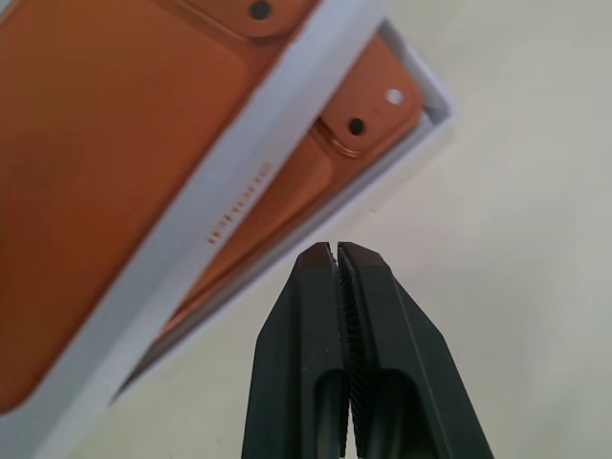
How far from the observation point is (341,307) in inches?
2.85

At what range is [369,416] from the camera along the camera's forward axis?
62 mm

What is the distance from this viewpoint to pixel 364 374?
2.35 inches

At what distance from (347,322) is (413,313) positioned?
0.040 ft

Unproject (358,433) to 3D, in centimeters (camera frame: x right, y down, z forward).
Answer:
(1.0, 3.6, 6.5)

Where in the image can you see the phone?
(368,114)

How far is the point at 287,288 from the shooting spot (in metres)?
0.077

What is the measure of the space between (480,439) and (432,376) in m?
0.010

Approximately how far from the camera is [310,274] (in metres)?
0.076

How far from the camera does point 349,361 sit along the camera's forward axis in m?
0.062

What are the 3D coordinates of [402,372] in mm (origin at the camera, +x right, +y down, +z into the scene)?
(16, 22, 58)

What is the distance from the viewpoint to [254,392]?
59mm

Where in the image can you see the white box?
(421, 114)

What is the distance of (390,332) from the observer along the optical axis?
2.48 inches
